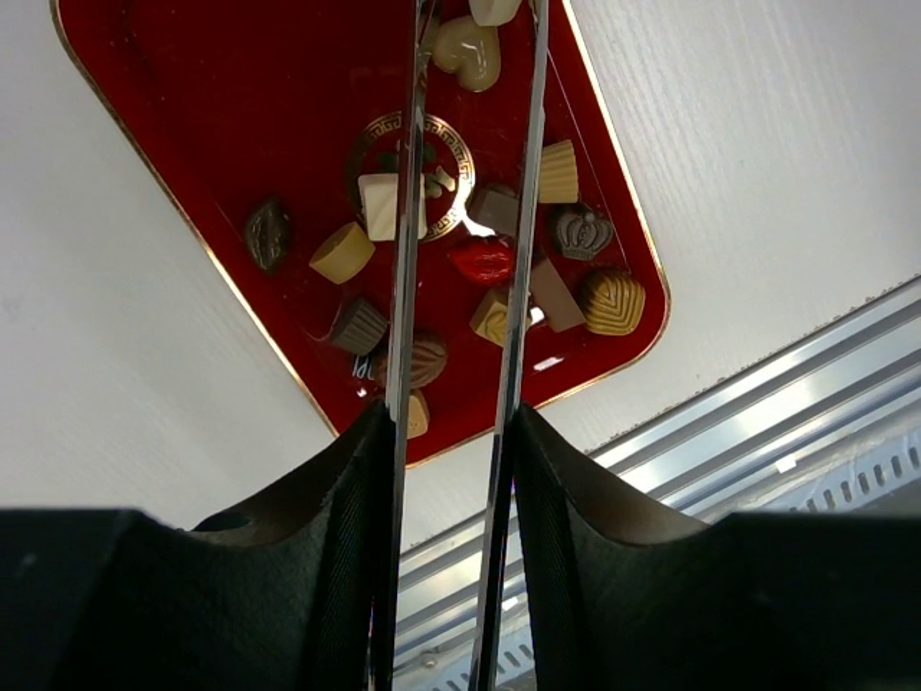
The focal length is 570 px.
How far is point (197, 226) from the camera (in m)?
0.221
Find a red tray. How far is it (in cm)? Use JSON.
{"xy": [248, 101], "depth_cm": 22.2}
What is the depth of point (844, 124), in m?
0.251
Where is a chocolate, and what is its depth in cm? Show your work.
Location: (266, 233)
Edge pixels: (267, 199), (267, 272)
Apparent size = 272 - 199 = 73 px
Actual size: about 3.0 cm
Distance from the camera = focal length * actual size / apparent size = 570 * 3.0 / 73 = 23.4 cm
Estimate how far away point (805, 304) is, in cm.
28.4
